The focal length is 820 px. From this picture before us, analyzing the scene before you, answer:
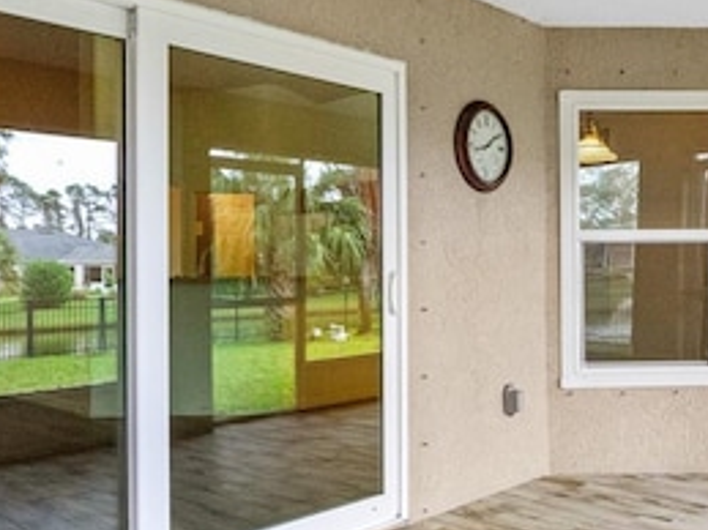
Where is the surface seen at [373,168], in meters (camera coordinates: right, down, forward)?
(0.09, -0.42, 3.56)

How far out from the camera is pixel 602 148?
448 cm

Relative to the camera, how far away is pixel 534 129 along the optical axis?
171 inches

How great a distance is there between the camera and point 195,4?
9.42 ft

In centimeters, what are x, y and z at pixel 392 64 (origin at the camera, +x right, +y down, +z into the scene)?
(18, -88, 357)

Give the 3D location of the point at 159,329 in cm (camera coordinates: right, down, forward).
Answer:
(-64, 21, 278)

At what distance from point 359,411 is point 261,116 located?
131cm

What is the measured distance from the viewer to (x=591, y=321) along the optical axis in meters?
4.48

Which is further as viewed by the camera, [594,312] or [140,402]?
[594,312]

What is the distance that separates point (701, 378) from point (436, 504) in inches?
68.8

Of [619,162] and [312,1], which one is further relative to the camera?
[619,162]

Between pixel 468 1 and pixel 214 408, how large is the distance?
2.30 meters

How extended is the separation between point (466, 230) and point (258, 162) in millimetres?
1235

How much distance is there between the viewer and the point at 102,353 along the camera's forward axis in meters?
2.71

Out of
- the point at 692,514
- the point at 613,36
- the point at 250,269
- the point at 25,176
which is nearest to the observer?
the point at 25,176

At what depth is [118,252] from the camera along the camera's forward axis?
2729 millimetres

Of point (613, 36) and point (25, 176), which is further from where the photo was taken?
point (613, 36)

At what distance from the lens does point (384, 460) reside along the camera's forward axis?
3.59 m

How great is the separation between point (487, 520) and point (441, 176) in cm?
158

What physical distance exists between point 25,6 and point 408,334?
78.4 inches

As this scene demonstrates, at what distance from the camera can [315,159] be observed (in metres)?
3.34

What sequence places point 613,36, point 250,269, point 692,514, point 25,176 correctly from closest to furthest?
point 25,176 < point 250,269 < point 692,514 < point 613,36

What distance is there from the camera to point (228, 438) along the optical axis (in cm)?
307
